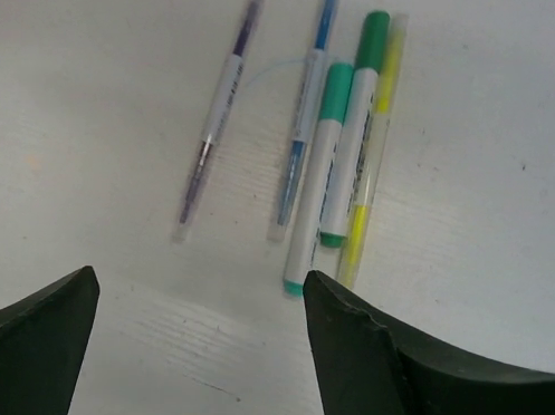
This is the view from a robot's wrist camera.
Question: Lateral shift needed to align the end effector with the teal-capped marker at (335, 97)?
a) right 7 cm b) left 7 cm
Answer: a

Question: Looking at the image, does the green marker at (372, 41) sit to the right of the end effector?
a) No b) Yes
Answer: b

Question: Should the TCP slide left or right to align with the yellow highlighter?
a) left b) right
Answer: b

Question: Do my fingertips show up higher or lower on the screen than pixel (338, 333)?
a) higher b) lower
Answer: a

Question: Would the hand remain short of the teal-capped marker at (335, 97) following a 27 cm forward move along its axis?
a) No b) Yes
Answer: a

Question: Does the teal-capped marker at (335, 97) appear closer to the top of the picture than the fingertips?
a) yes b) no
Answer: a

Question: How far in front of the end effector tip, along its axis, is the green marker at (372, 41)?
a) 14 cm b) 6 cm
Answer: a

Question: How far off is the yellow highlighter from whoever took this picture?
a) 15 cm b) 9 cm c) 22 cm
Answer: c

